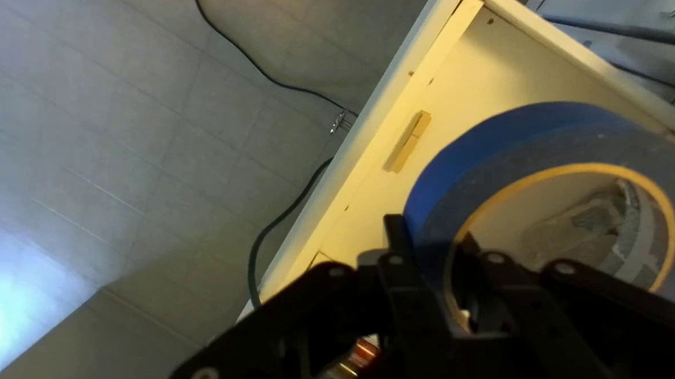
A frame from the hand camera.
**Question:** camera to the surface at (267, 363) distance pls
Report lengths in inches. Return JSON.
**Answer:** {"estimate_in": 3.4}

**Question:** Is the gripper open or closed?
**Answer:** The gripper is closed on the edge of a roll of tape.

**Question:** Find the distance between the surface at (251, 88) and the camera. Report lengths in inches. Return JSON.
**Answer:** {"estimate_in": 51.1}

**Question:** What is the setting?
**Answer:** It is an indoor space with a grey tiled floor and an open, pale drawer.

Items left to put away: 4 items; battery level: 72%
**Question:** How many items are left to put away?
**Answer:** 4 items

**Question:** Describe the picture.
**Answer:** A black gripper holds a roll of blue tape over an open, pale drawer with a wooden clothespin-like item in it, beside a grey tiled floor with a black cable.

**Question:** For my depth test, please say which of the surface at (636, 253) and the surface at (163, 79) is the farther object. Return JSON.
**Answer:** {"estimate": "surface at (163, 79)"}

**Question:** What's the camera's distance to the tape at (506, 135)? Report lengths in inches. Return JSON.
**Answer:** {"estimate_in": 5.1}

